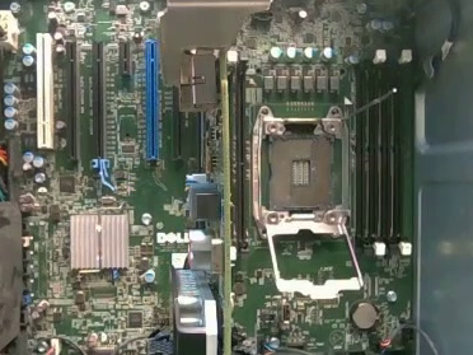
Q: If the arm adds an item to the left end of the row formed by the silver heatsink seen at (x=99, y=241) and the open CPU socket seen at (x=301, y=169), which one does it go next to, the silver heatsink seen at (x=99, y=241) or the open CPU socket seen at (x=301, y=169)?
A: the silver heatsink
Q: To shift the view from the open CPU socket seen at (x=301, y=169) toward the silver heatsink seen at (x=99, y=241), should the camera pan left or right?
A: left
